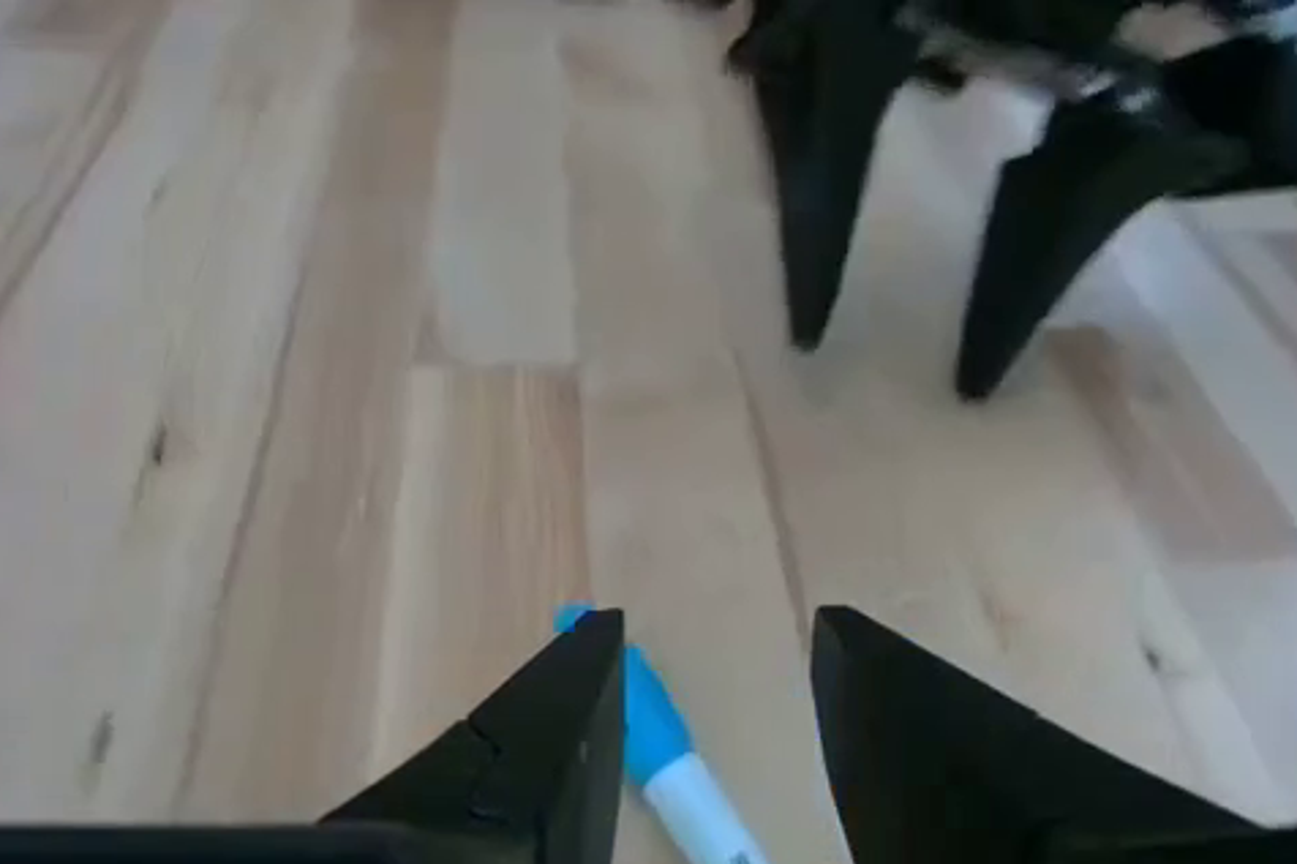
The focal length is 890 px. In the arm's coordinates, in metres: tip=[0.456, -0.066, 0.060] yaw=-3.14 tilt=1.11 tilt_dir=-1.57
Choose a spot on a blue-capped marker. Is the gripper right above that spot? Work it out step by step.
Blue-capped marker: pixel (660, 761)
Spot straight below the gripper: (704, 839)
Error right in the image ≈ -0.007 m
Error up in the image ≈ 0.013 m
Image right, in the arm's axes = (cos(yaw), sin(yaw)) = (cos(-3.14), sin(-3.14)) = (-1.000, -0.002)
Image up, in the arm's axes = (-sin(yaw), cos(yaw)) = (0.002, -1.000)
Move = error right × image right + error up × image up = -0.007 × (-1.000, -0.002) + 0.013 × (0.002, -1.000) = (0.007, -0.013) m
Goal = tip + move = (0.456, -0.066) + (0.007, -0.013) = (0.463, -0.079) m
Length of the move = √(0.007² + (-0.013)²) = 0.015 m
Lined up (within 0.02 m)? 0.015 < 0.02, so yes
